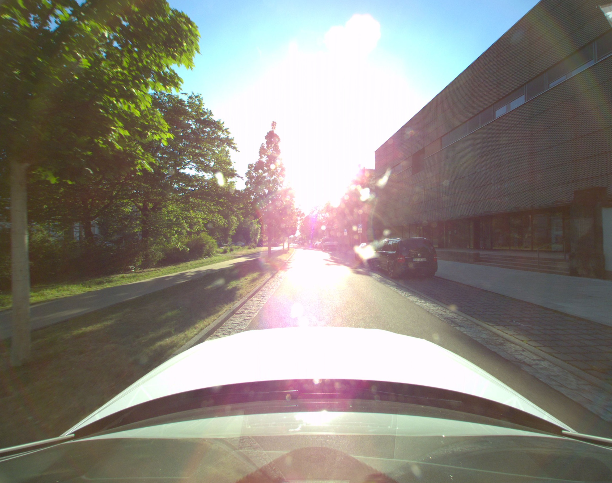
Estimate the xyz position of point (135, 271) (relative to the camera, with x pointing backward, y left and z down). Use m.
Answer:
(-11.26, 8.58, 1.50)

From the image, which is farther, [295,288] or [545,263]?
[545,263]

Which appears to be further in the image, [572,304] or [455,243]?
[455,243]

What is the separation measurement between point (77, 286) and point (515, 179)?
23478 mm

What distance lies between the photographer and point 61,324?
4747 millimetres

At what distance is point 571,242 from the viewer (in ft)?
27.3

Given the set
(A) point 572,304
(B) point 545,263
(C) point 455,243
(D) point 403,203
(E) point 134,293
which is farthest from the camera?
(D) point 403,203

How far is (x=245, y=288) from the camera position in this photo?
8177mm

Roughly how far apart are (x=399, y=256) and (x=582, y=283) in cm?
551

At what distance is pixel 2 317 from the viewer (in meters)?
5.19

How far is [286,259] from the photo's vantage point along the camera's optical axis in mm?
20228

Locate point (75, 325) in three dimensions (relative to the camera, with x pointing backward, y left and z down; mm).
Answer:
(-4713, 4825, 1726)

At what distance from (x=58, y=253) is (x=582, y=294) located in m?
16.2

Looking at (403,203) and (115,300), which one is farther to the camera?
(403,203)

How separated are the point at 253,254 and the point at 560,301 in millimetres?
25149

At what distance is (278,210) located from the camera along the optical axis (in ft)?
56.4

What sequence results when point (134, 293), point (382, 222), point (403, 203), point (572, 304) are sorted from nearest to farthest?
1. point (572, 304)
2. point (134, 293)
3. point (403, 203)
4. point (382, 222)

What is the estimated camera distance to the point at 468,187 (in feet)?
61.1

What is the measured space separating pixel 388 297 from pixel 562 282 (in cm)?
613

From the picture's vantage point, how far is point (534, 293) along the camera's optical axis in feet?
21.0

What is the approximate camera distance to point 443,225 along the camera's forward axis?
22.1 meters

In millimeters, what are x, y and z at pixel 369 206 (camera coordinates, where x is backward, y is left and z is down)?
(-43662, -11345, -6325)

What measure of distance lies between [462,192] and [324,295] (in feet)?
59.7
